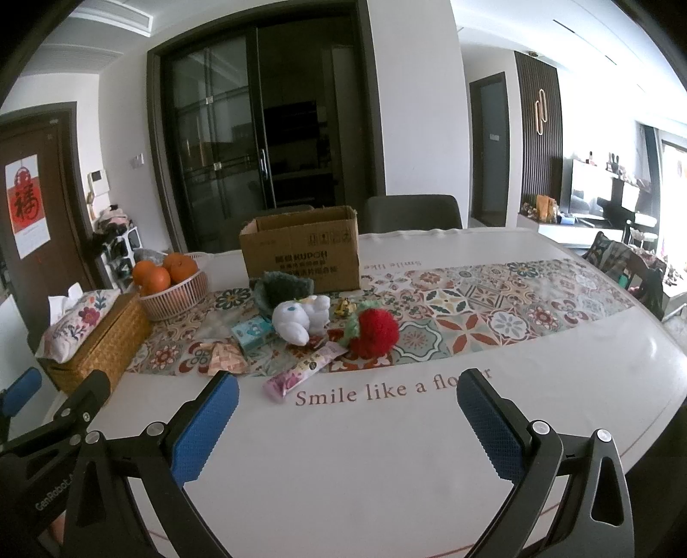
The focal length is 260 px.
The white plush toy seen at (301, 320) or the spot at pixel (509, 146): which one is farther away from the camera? The spot at pixel (509, 146), by depth.
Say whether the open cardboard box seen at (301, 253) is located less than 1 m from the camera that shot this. yes
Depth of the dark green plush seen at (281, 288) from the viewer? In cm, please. Maybe 49.2 cm.
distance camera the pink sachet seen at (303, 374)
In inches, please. 14.0 in.
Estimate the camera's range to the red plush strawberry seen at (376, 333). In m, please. Maybe 0.375 m.
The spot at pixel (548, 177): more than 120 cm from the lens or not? yes
